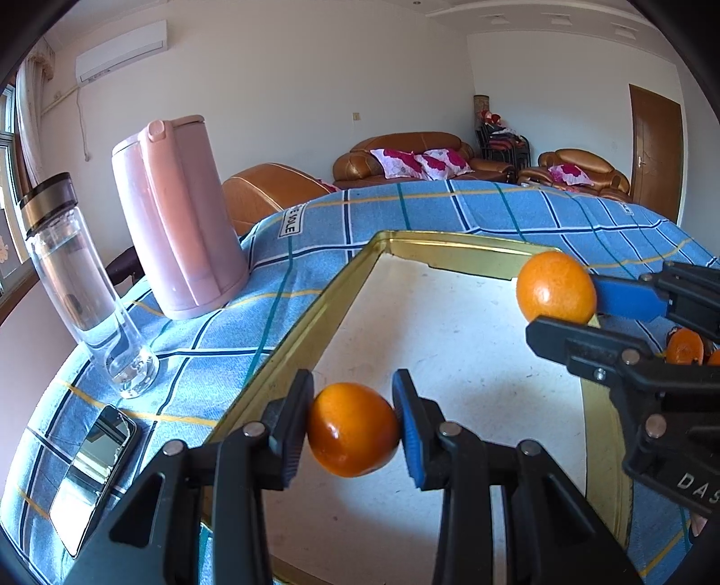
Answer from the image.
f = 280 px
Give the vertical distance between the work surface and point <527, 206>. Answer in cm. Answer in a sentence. Its height is 3.3 cm.
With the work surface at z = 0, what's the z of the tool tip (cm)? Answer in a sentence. I'd estimate 4.5 cm.
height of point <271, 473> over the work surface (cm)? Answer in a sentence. Its height is 8.1 cm.
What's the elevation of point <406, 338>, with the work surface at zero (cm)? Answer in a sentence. Its height is 0.0 cm.
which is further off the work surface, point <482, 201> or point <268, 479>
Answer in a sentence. Point <268, 479> is higher.
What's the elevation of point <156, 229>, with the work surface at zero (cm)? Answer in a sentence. Its height is 11.2 cm.
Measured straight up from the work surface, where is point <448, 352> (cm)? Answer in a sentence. It's 0.0 cm up.
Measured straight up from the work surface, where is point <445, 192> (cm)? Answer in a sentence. Its height is 4.6 cm.
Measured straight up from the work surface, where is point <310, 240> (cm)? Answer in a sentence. Its height is 2.0 cm.
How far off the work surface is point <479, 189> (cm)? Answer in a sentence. It's 4.9 cm up.
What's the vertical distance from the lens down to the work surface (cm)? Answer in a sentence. The camera is at 15.0 cm.
